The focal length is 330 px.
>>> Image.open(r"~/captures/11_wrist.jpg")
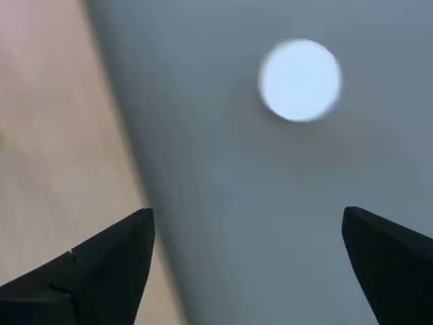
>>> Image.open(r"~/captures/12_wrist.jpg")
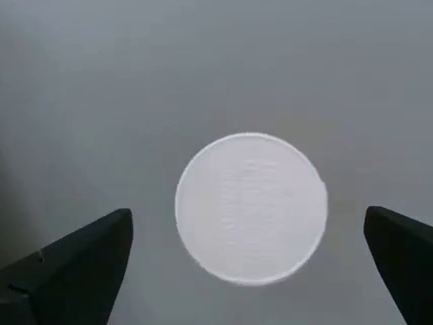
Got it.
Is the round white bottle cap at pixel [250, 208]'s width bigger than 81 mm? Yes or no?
No
